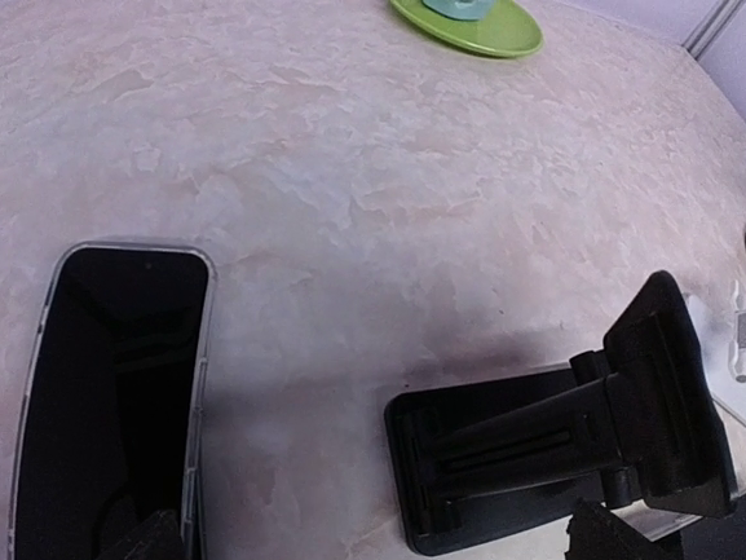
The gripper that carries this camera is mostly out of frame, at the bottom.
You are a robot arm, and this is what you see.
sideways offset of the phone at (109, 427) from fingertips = left: 9.7cm
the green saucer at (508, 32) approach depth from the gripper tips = 36.8cm
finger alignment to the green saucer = right: 12.7cm / up: 16.1cm
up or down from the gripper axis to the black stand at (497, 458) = down
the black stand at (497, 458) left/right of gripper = right
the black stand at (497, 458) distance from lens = 15.6cm
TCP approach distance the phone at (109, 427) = 5.0cm
